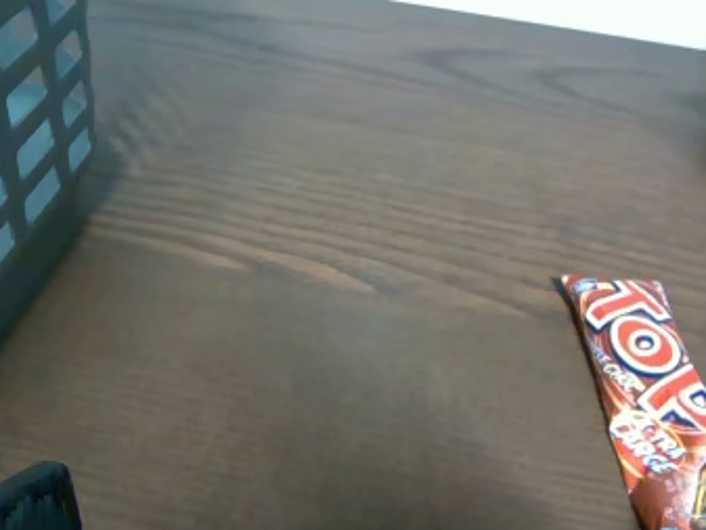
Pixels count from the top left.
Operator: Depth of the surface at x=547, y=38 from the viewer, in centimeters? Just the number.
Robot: 54.8
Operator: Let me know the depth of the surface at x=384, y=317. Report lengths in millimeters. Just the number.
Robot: 310
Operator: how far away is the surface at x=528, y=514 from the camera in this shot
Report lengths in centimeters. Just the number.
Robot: 24.5
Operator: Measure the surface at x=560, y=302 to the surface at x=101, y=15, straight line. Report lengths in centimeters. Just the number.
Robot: 39.6
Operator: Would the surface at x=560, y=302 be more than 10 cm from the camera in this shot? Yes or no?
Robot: Yes
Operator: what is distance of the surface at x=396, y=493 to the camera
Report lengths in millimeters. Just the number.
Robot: 248
